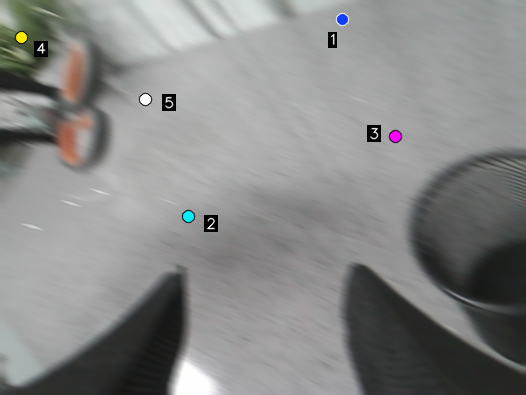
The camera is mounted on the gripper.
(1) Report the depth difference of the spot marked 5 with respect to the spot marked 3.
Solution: The spot marked 5 sits 45.1 cm further back.
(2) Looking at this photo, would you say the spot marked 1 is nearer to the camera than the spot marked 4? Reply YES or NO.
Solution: YES
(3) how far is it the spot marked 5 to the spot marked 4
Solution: Straight line: 31.6 cm.
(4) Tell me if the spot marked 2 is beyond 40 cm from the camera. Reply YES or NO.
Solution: YES
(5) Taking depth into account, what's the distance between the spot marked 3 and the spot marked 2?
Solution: 27.1 cm
